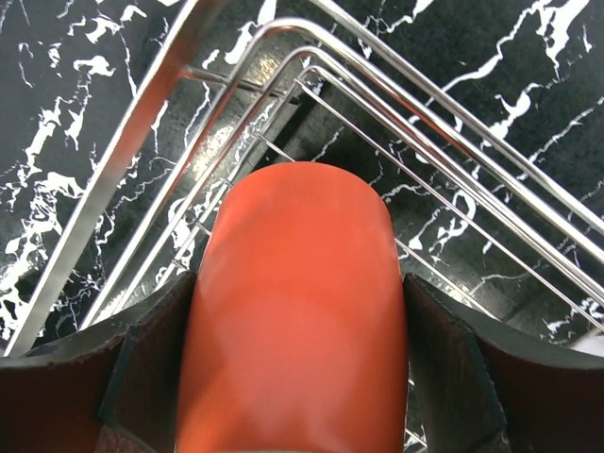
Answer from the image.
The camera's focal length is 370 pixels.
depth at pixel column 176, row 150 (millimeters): 211
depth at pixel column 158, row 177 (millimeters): 219
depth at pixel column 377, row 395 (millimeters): 98
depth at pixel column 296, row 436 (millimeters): 85
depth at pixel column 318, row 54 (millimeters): 177
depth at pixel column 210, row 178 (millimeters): 214
